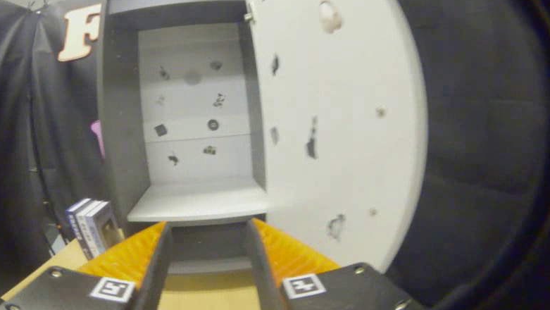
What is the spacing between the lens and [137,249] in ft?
0.299

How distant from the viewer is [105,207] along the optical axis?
9.69 inches

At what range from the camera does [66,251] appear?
0.734ft

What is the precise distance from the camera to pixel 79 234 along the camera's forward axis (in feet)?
0.676

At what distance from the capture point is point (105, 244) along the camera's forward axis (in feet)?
0.752

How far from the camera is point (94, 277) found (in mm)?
52

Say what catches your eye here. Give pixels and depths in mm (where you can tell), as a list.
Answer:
- small box (94, 227): 211 mm
- cabinet door (339, 103)
- light shelf (199, 202)
- pale back panel (192, 103)
